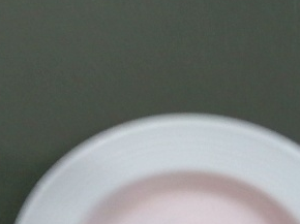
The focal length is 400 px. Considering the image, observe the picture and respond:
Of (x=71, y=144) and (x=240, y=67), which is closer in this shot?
(x=240, y=67)

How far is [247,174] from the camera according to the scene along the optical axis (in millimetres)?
232

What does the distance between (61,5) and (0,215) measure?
0.15 m

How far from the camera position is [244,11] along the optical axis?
0.24 meters

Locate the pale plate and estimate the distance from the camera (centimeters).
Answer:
(150,162), 24.1 centimeters

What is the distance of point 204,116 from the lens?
24.8 cm

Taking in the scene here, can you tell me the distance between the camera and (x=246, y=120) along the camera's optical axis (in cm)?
24.7

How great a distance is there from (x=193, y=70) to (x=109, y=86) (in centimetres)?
5.6

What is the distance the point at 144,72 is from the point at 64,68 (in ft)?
0.17

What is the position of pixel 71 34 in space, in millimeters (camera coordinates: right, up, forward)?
(-49, 49, 266)

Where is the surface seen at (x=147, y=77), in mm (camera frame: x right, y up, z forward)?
(-1, 22, 259)

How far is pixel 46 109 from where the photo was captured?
272mm

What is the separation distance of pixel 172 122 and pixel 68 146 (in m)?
0.08

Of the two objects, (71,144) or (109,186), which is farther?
(71,144)

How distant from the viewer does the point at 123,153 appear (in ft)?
0.80

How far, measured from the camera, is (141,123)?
9.68 inches

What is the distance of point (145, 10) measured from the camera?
0.843 ft
